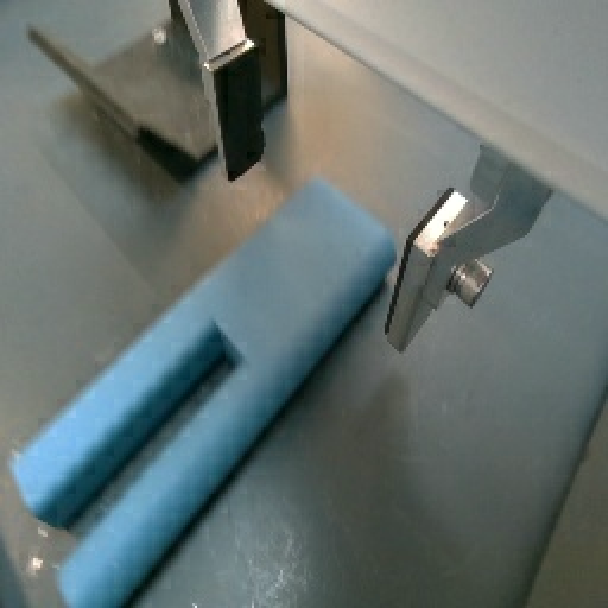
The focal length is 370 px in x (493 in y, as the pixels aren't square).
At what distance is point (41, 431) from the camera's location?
0.482 ft

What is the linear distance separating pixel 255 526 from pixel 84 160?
0.193 m

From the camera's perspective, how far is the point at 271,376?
0.134 metres

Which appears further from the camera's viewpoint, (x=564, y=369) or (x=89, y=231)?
(x=89, y=231)

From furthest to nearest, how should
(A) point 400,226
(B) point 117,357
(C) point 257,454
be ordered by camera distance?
(A) point 400,226 → (B) point 117,357 → (C) point 257,454

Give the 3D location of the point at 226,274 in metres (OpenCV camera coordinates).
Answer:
(-0.029, -0.009, 0.155)

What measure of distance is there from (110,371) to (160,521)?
4.6 centimetres

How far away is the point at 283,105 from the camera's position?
0.241 metres

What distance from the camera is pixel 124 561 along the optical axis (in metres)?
0.110

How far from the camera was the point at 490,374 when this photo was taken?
0.152m

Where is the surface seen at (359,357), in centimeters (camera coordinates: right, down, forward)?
(2.7, 1.7, 15.8)

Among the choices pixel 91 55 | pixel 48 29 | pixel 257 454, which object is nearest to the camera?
pixel 257 454

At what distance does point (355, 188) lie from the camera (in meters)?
0.204

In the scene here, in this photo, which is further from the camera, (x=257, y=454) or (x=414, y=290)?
(x=257, y=454)

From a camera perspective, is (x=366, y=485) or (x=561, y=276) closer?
(x=366, y=485)

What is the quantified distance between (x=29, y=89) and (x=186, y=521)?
0.266 metres

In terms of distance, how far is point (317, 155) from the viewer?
21.7 centimetres

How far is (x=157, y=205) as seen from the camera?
0.203 meters

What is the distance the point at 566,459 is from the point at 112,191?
23.6 centimetres

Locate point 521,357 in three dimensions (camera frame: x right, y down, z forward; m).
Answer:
(0.095, 0.017, 0.155)

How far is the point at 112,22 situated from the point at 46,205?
16.3 cm

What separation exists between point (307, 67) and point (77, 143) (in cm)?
15.7

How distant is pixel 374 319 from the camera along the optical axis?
0.166 metres
